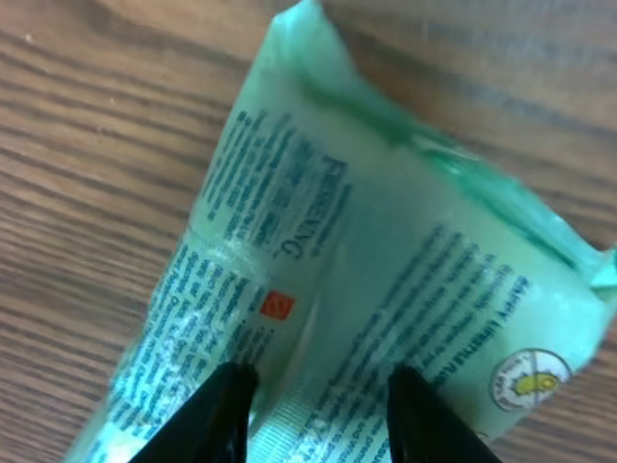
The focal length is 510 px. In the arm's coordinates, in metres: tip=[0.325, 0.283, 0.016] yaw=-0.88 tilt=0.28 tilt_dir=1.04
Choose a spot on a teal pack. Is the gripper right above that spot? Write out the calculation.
Teal pack: pixel (375, 255)
Where the gripper would land: (321, 391)
Error right in the image: about 0.009 m
Error up in the image: about 0.026 m
Image right, in the arm's axes = (cos(yaw), sin(yaw)) = (cos(-0.88), sin(-0.88)) = (0.637, -0.771)
Image up, in the arm's axes = (-sin(yaw), cos(yaw)) = (0.771, 0.637)
Move = error right * image right + error up * image up = 0.009 * (0.637, -0.771) + 0.026 * (0.771, 0.637) = (0.026, 0.010) m
Target = tip + move = (0.325, 0.283) + (0.026, 0.010) = (0.351, 0.293) m
Length of the move = sqrt(0.026^2 + 0.010^2) = 0.028 m
Lined up (within 0.02 m)? 0.028 >= 0.02, so no
